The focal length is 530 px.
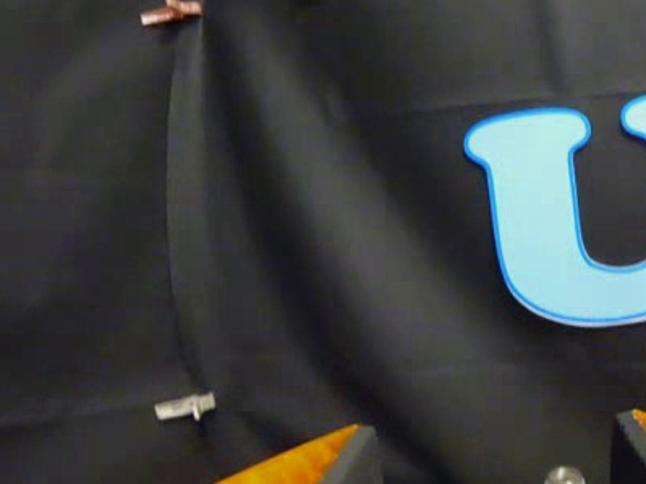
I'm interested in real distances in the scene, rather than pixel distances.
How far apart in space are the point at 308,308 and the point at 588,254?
1.390ft

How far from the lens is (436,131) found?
685 millimetres

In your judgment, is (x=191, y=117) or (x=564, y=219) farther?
(x=191, y=117)

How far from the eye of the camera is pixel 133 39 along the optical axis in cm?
84.2

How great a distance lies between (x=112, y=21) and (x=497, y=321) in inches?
33.35

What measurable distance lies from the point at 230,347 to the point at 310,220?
28.7 cm

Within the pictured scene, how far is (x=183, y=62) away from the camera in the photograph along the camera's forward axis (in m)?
0.918

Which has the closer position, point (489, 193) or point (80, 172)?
point (489, 193)

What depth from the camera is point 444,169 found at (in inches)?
26.76

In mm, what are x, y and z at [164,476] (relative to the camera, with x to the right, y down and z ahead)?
(-290, 425, 745)

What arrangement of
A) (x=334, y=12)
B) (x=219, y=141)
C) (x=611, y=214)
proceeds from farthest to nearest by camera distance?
(x=219, y=141) → (x=334, y=12) → (x=611, y=214)

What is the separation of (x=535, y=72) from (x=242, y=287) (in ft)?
1.925

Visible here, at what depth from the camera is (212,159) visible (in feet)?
2.919

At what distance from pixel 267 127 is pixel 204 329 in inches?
15.30

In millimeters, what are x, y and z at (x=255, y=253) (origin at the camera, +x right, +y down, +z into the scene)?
(-113, 22, 849)

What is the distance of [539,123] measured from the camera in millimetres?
597

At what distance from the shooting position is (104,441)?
68.8 centimetres

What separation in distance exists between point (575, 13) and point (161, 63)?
28.48 inches

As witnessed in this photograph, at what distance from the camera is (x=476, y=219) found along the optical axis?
654mm

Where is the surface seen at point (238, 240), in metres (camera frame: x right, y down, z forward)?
(-0.142, -0.001, 0.861)

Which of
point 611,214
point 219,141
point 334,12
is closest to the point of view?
point 611,214

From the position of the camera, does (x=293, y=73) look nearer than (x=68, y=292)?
No

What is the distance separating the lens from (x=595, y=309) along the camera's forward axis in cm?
56.6
